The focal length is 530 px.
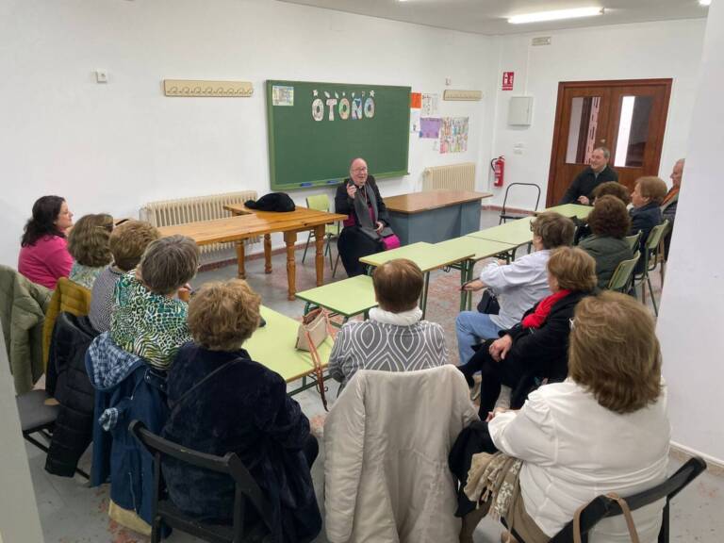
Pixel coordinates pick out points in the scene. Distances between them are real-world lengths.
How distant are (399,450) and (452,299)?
3.14 meters

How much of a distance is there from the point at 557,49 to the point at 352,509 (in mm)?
7923

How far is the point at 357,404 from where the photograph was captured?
1629 millimetres

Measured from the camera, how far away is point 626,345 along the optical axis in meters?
1.29

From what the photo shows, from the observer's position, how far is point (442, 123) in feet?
26.1

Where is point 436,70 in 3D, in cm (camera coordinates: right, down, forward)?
(107, -286, 758)

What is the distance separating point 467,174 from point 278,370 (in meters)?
7.11

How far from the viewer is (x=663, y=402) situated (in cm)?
135

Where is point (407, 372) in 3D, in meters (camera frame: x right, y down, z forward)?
(0.14, 0.31, 1.61)

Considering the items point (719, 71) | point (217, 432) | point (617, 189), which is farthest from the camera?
point (617, 189)

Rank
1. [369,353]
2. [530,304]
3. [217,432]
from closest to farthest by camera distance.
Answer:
[217,432] < [369,353] < [530,304]

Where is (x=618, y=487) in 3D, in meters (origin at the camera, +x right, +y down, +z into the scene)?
(0.63, 0.53, 1.31)

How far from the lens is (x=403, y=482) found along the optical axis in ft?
5.85

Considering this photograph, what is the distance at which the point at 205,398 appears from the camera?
1.52 meters

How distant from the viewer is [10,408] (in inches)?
29.8

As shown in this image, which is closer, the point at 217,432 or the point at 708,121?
the point at 217,432

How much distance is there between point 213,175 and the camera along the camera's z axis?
5434 mm

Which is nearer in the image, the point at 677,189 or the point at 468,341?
the point at 468,341

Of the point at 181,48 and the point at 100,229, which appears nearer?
the point at 100,229

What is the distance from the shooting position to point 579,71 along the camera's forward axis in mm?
7746

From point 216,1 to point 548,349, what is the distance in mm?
4499

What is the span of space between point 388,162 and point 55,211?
187 inches

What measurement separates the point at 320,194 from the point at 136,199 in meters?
2.06
